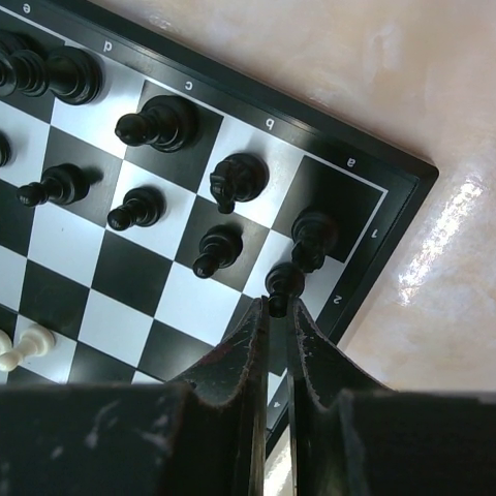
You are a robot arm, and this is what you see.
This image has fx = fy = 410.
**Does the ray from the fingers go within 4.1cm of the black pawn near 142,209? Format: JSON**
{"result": false}

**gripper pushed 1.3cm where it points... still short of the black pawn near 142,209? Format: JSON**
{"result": true}

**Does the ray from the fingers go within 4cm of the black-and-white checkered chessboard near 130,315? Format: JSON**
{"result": false}

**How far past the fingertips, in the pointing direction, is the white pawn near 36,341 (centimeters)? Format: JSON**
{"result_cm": 1.0}

